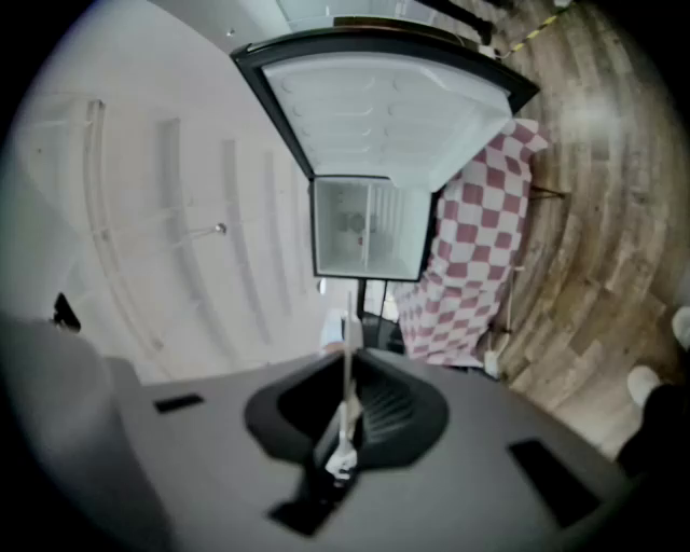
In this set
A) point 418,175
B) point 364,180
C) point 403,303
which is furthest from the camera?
point 403,303

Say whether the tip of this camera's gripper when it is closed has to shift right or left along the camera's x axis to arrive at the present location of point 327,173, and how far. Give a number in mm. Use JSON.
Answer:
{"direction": "left", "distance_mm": 59}

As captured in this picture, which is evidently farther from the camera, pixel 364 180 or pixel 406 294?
pixel 406 294

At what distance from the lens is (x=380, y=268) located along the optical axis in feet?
2.317

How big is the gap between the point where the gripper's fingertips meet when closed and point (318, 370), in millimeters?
29

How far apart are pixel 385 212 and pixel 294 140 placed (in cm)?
53.7

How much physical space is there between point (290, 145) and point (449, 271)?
613 millimetres

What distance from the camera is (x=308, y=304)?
3125 mm

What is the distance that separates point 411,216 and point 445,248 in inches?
10.82

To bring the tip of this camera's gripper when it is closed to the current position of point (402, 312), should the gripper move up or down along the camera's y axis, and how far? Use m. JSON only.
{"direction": "down", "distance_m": 0.197}

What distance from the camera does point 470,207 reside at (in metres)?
0.427

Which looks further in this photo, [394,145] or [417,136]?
[394,145]

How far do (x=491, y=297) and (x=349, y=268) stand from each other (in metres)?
0.631

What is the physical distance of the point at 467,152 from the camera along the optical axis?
0.248 metres

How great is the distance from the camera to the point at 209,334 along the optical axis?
7.235ft

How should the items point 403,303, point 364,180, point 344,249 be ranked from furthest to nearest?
point 403,303
point 344,249
point 364,180

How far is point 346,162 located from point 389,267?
47.0 centimetres

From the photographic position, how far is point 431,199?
1.726 feet

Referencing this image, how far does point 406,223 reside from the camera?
76.1cm

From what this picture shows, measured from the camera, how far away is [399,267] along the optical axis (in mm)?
727

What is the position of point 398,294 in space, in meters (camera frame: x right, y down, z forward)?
(0.346, 0.162, 1.103)

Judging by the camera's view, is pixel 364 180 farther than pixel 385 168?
Yes

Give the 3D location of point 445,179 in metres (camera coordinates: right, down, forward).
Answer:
(0.255, -0.243, 0.358)

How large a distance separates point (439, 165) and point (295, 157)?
0.387 metres

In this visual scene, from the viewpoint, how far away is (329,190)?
67.7 centimetres

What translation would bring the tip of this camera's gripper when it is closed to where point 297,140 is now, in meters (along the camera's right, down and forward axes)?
(-0.115, -0.361, 0.205)

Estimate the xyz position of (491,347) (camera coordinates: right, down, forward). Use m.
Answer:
(1.033, 0.553, 0.894)
